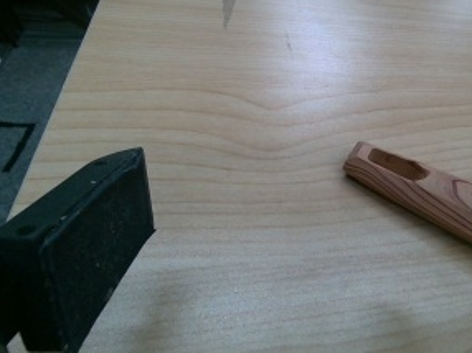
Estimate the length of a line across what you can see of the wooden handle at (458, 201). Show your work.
Real size ≈ 2.0 cm
Edges: (445, 228), (469, 181)
Size in pixels = √((469 - 445)² + (228 - 181)²) = 53 px
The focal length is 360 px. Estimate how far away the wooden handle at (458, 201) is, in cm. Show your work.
Depth = focal length × real size / size in pixels = 360 × 2.0 / 53 = 13.6 cm
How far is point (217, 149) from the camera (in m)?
0.15
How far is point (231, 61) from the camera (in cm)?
18.4
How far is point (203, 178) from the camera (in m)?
0.14
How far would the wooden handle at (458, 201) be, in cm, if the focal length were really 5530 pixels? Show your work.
Depth = focal length × real size / size in pixels = 5530 × 2.0 / 53 = 208.7 cm
